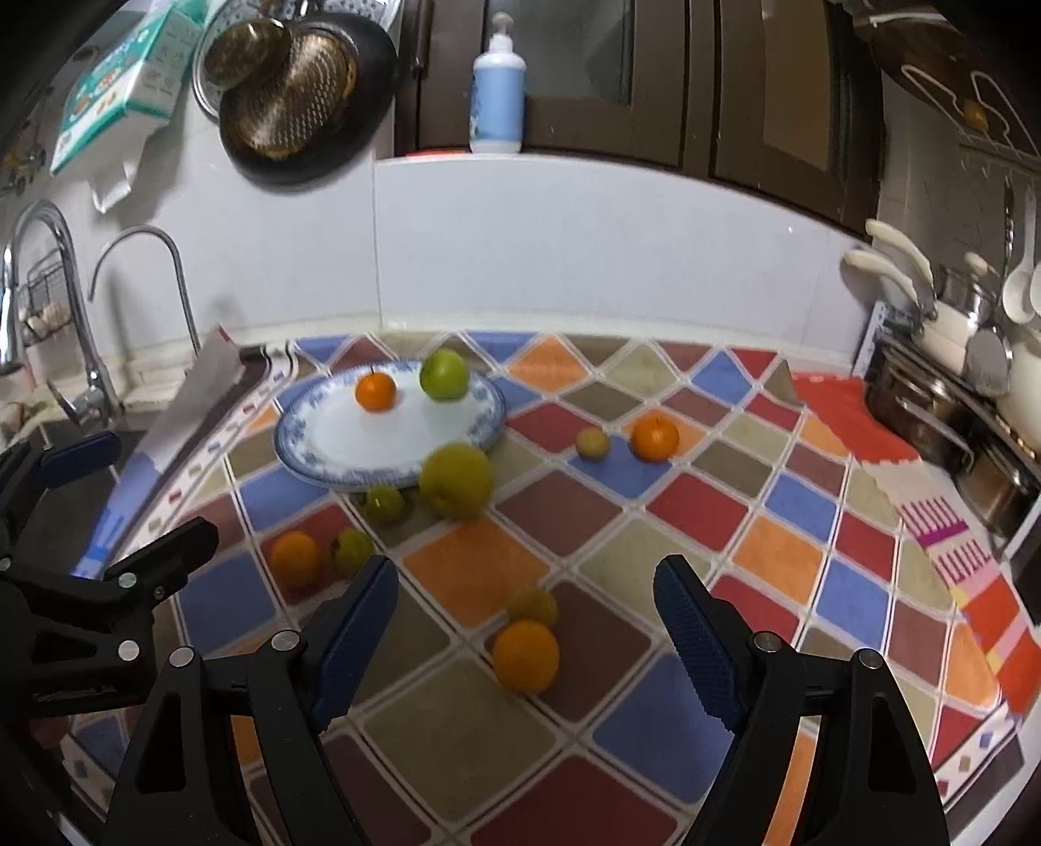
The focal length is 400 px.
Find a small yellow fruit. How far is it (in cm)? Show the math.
Position in the image: (529, 603)
Edges: (507, 600), (557, 609)
Apparent span = √((557 - 507)² + (609 - 600)²) = 51 px
True span ≈ 2.6 cm
Distance from the camera = focal length × true span / apparent span = 400 × 2.6 / 51 = 20.4 cm
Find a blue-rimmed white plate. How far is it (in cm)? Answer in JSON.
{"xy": [330, 442], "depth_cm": 32.7}
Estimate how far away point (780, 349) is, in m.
0.479
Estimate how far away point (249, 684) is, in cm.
5.2
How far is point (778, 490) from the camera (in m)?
0.305
